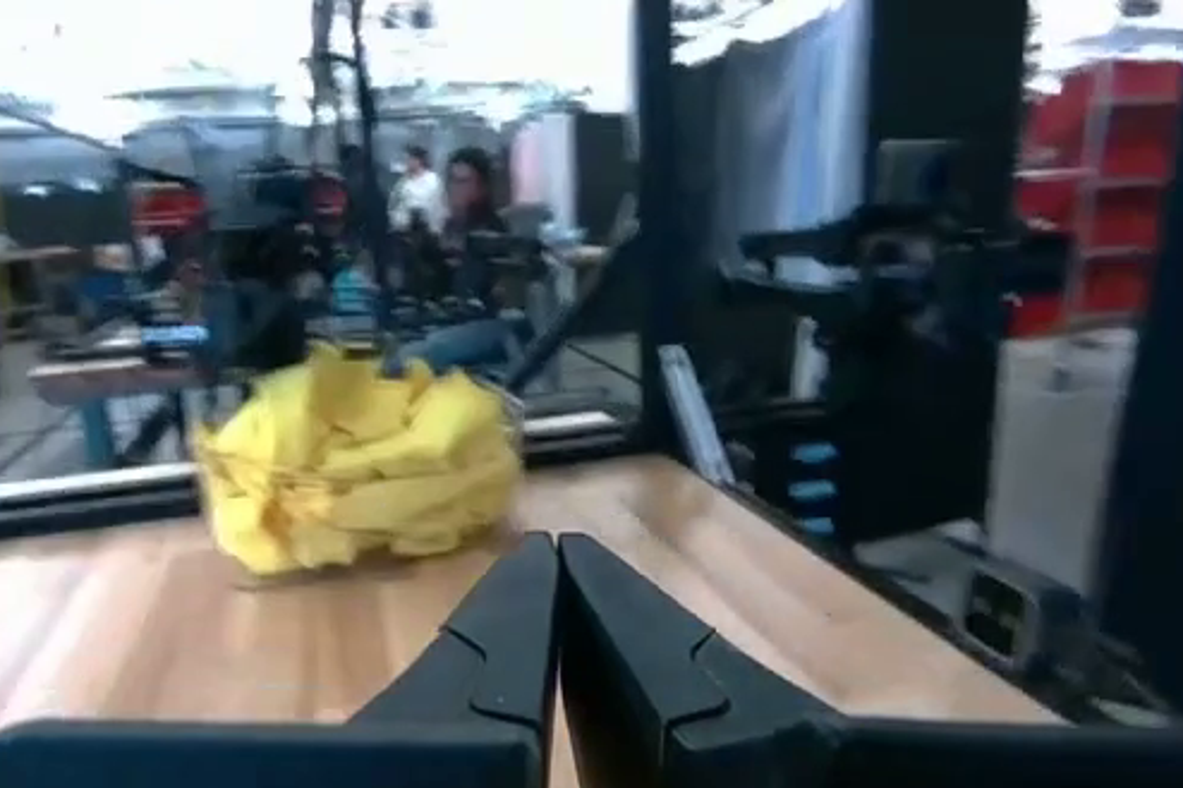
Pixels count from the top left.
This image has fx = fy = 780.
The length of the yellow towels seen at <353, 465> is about 25 centimetres.
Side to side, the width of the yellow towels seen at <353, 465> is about 16 centimetres.
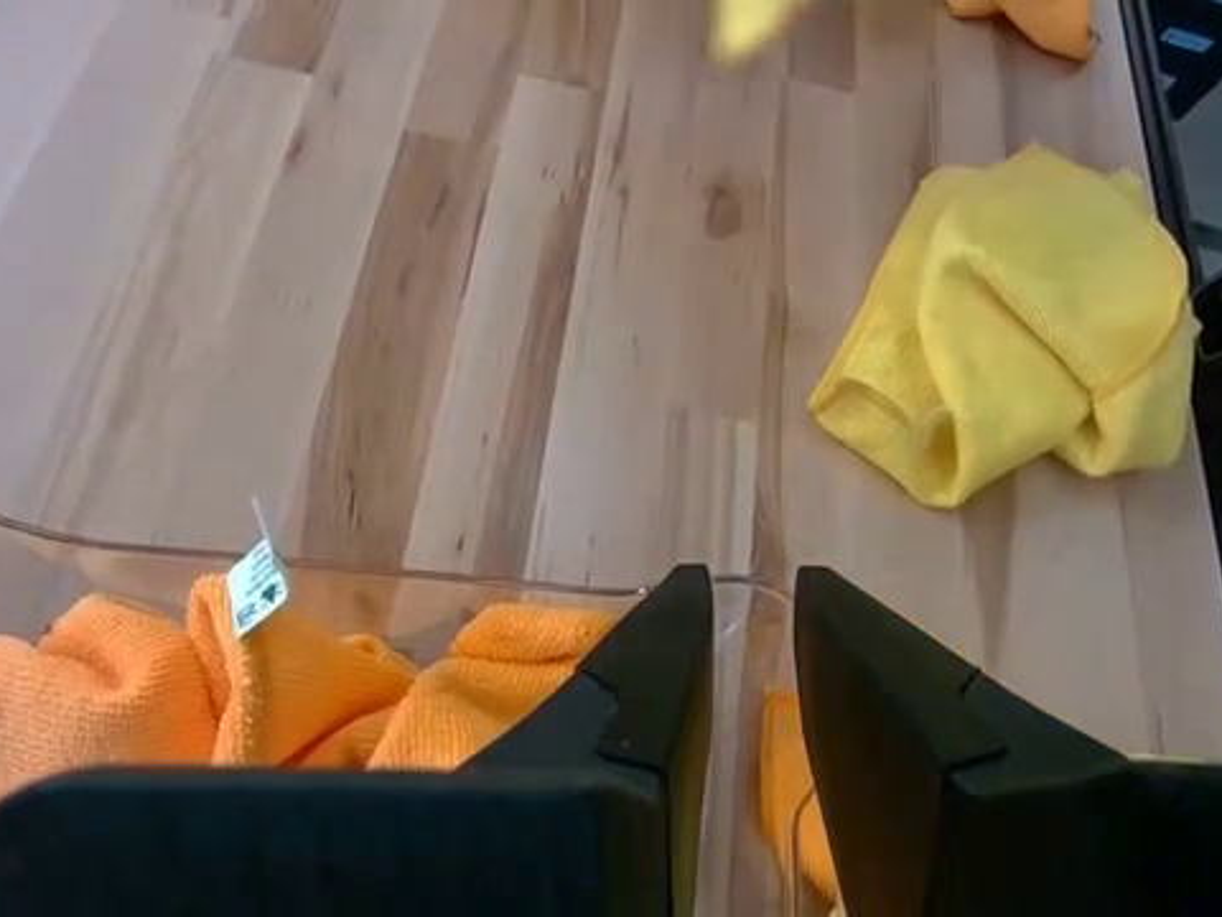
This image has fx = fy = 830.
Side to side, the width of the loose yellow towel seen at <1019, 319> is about 16 centimetres.
